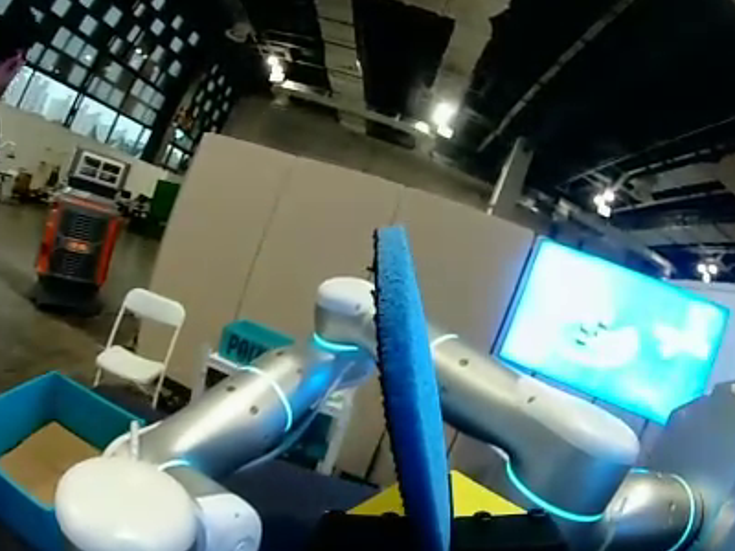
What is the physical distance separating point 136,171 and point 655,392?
23.374 feet

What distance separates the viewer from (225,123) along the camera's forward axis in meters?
7.33

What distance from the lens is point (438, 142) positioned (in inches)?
262.03

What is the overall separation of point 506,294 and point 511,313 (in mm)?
130

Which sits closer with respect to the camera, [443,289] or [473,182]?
[443,289]

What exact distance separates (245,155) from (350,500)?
2270mm

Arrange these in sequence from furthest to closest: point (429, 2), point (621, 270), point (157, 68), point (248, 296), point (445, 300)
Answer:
point (157, 68) → point (429, 2) → point (248, 296) → point (445, 300) → point (621, 270)

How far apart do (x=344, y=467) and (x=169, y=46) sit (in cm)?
748.1

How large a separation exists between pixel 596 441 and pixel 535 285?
1.66 m

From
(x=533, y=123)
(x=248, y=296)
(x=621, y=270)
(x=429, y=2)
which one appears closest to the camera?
(x=621, y=270)

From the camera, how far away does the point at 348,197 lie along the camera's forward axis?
2.36 m

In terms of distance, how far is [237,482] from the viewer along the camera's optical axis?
0.84 m

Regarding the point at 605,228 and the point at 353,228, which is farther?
the point at 605,228

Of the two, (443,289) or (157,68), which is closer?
(443,289)

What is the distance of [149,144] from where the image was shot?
6.20 meters

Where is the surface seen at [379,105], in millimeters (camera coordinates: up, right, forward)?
(3128, 110, 6681)

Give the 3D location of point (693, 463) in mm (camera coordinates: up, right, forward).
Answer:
(-249, 437, 341)

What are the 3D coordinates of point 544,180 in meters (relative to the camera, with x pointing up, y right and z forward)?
(1.772, 3.070, 6.278)

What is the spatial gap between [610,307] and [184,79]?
25.916 feet

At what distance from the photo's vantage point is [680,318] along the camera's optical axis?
1.34 m

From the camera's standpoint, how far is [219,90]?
700.6cm

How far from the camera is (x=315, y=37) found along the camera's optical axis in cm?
560.4

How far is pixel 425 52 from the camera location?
4926mm
